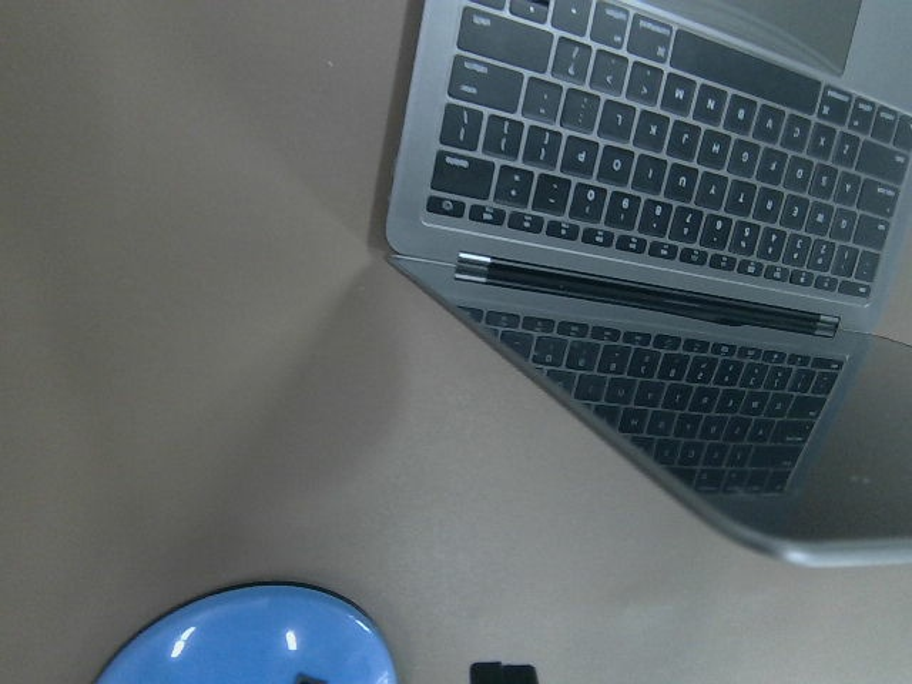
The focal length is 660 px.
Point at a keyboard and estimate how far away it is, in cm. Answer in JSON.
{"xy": [606, 128], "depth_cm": 29.1}
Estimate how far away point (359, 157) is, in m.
0.265
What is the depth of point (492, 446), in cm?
32.1
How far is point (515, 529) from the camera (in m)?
0.338
